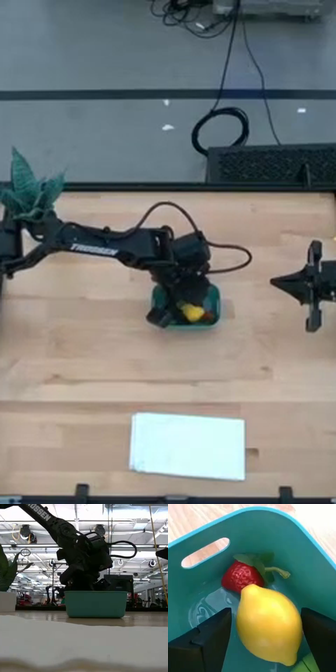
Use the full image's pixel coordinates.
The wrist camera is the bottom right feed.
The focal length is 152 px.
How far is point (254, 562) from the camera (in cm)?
12.3
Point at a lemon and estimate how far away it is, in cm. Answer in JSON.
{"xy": [268, 622], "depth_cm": 9.2}
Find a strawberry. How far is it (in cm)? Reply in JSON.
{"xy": [239, 576], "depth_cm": 11.9}
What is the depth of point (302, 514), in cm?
16.1
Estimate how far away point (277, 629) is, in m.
0.091
